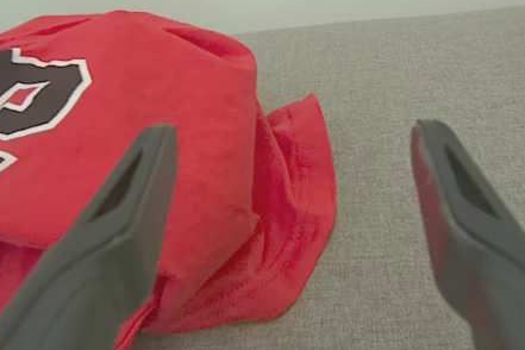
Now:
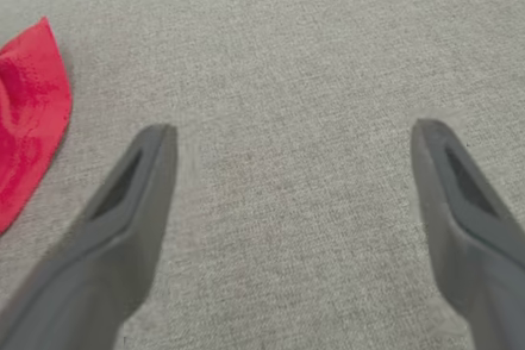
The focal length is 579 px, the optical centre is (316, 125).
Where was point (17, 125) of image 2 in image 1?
[297, 199]
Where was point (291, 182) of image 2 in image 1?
out of view
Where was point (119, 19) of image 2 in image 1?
[367, 100]
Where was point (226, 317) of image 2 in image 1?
out of view
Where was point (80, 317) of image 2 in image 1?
on the gripper
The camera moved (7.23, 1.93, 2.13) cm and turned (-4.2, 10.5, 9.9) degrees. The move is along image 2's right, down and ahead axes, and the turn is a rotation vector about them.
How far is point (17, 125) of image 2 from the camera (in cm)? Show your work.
Match in image 1: (297, 199)
Lens distortion: small
Without the rotation = (297, 199) rotated by (4.2, -10.5, -9.9) degrees = (200, 169)
Parallax in x = 200 - 17 = 183 px
Pixels from centre = 200 - 316 = -116 px
Depth = (focal length · move right - pixels from centre · move ahead) / parallax = (579 · 7.23 - (-116) · 2.13) / 183 = (4186.17 - (-247.08)) / 183 = 4433.25 / 183 = 24.2 cm
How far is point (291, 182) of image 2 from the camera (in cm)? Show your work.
Match in image 1: out of view, so can't triangulate
Estimated depth ≈ 21.2 cm
